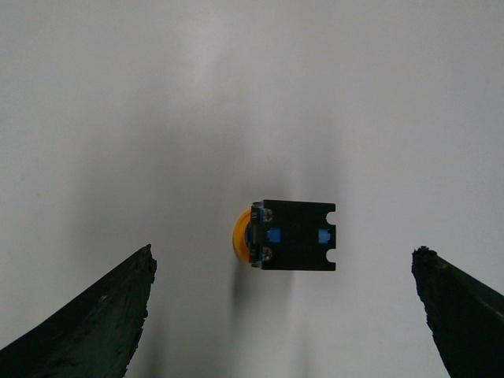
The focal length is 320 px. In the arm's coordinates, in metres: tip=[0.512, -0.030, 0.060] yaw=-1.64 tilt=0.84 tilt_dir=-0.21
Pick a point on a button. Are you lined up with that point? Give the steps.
Button: pixel (295, 235)
Where the gripper would land if it went straight down: (261, 266)
Gap right in the picture ≈ 0.015 m
Gap up in the picture ≈ 0.013 m
Picture right, in the arm's axes = (cos(yaw), sin(yaw)) = (cos(-1.64), sin(-1.64)) = (-0.069, -0.998)
Picture up, in the arm's axes = (-sin(yaw), cos(yaw)) = (0.998, -0.069)
Move = gap right × picture right + gap up × picture up = 0.015 × (-0.069, -0.998) + 0.013 × (0.998, -0.069) = (0.012, -0.016) m
New position = tip + move = (0.512, -0.030) + (0.012, -0.016) = (0.524, -0.046) m
Distance to move = √(0.012² + (-0.016)²) = 0.02000 m
Lined up (within 0.02 m)? 0.02000 ≥ 0.02, so no
